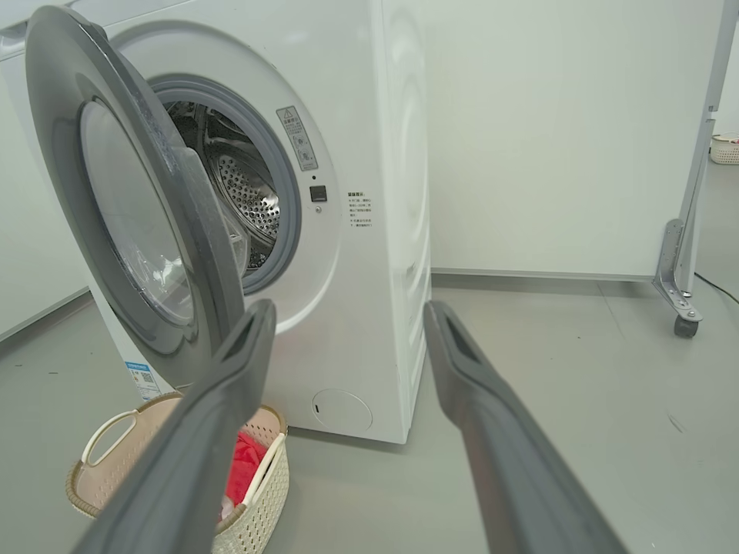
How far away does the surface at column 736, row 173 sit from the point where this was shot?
Estimated at 84 in.
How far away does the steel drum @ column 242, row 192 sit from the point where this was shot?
Estimated at 21 in.
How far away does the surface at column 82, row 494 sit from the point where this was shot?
Estimated at 19 in.
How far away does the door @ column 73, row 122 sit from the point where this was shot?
Estimated at 15 in.
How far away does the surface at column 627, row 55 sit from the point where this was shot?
Estimated at 33 in.
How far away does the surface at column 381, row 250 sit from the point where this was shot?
Estimated at 19 in.
